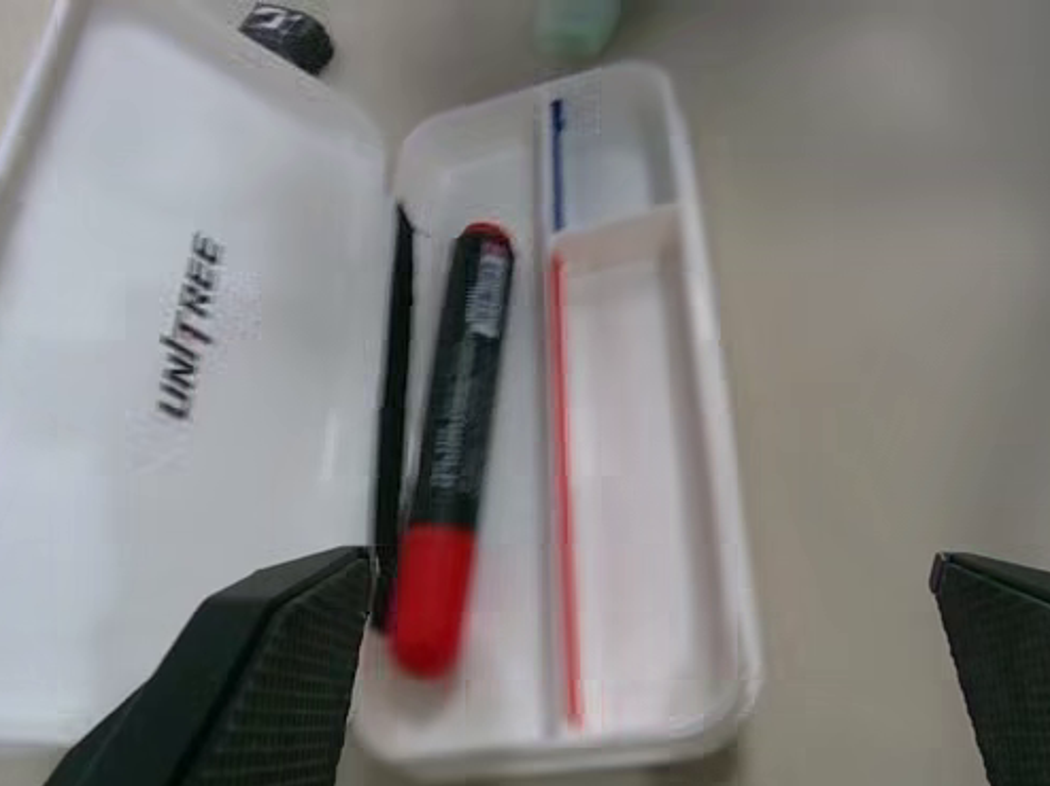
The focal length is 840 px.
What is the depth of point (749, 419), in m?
0.18
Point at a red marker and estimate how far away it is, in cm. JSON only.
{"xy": [445, 472], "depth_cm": 17.3}
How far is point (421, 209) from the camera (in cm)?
22.4
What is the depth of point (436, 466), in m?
0.17
